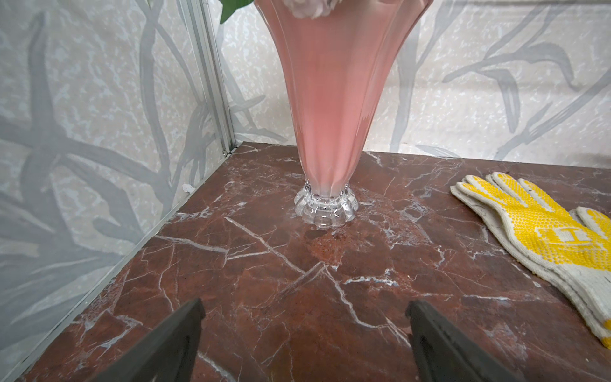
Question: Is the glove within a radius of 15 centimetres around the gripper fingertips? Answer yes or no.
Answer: No

